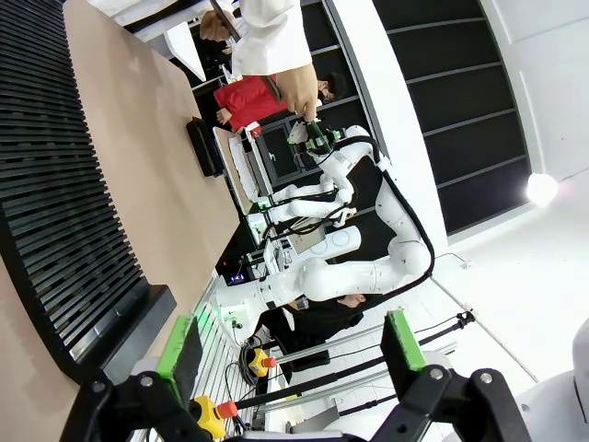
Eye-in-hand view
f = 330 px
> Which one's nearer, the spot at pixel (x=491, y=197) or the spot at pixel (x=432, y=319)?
The spot at pixel (x=432, y=319)
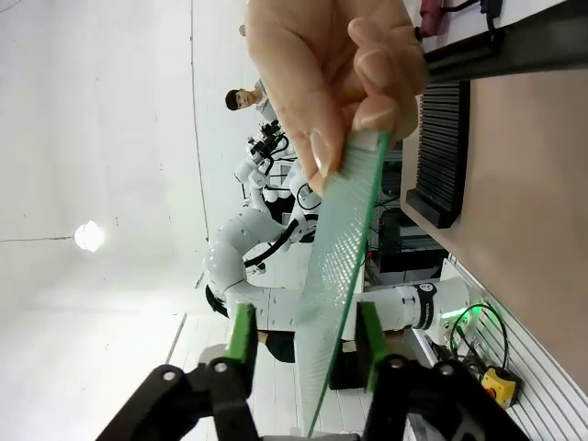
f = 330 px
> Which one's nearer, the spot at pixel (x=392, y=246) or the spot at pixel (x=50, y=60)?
The spot at pixel (x=392, y=246)
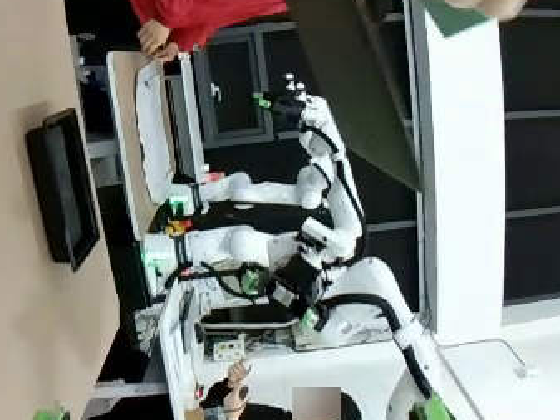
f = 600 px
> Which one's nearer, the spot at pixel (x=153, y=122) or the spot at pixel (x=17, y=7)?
The spot at pixel (x=17, y=7)
